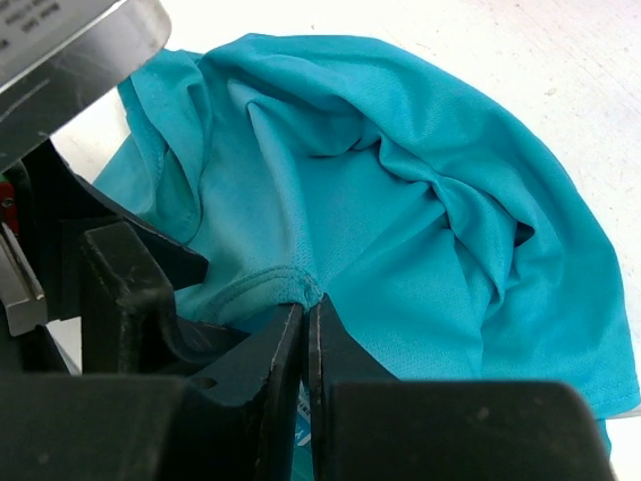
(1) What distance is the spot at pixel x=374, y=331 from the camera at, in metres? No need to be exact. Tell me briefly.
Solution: The camera sees the spot at pixel x=374, y=331 at a depth of 0.21 m.
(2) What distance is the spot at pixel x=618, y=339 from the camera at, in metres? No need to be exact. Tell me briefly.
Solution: The camera sees the spot at pixel x=618, y=339 at a depth of 0.24 m.
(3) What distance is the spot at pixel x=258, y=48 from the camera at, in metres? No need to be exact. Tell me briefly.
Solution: The camera sees the spot at pixel x=258, y=48 at a depth of 0.26 m.
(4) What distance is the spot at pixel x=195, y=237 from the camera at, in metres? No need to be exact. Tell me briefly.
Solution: The camera sees the spot at pixel x=195, y=237 at a depth of 0.24 m.
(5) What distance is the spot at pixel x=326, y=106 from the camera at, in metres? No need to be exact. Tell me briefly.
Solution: The camera sees the spot at pixel x=326, y=106 at a depth of 0.25 m.
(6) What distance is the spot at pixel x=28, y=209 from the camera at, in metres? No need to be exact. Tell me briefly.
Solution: The camera sees the spot at pixel x=28, y=209 at a depth of 0.14 m.
